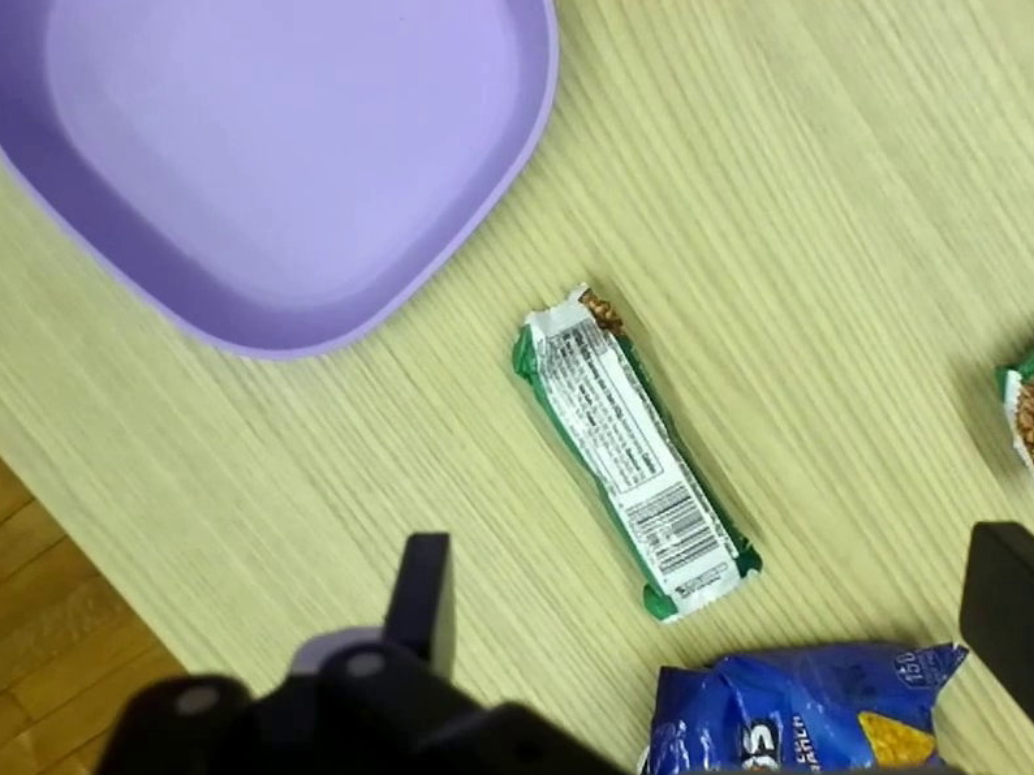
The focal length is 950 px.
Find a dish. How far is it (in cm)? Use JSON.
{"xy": [302, 169], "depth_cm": 36.0}
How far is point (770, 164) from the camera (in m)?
0.35
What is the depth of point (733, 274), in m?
0.36
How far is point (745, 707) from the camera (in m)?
0.38
